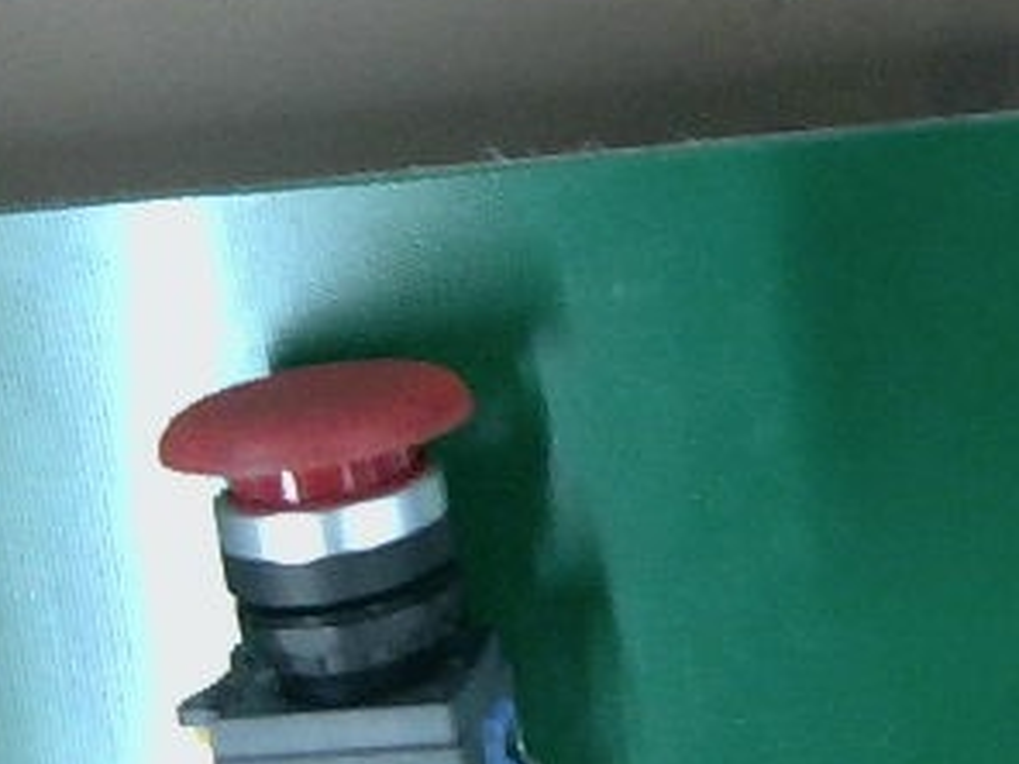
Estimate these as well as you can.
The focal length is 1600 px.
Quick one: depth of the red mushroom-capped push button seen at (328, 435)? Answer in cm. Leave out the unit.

20.0

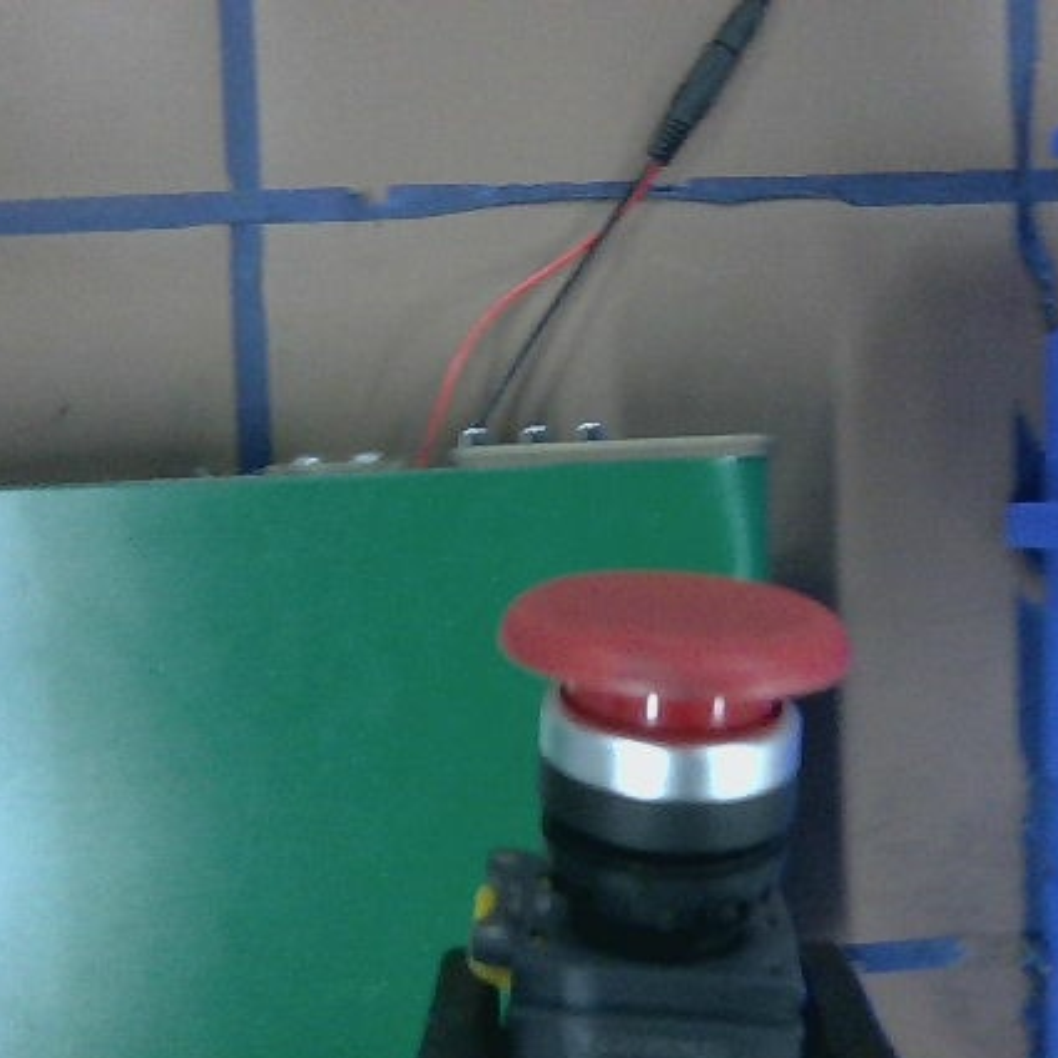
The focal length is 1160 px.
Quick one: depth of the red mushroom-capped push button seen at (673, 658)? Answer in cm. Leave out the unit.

12.9

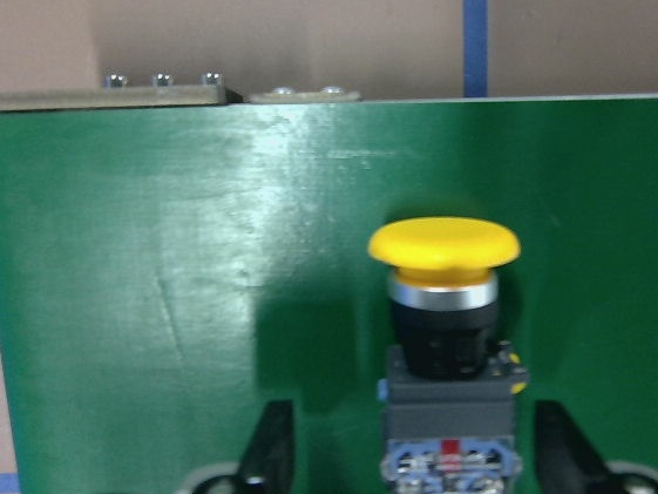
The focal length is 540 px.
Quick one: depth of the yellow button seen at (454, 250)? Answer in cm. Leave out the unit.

14.8

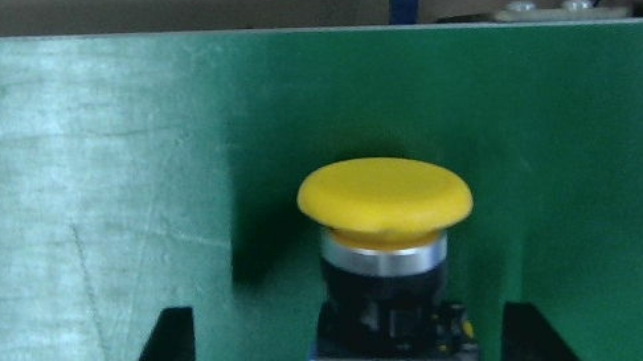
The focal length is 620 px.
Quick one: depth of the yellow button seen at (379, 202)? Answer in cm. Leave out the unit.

14.0

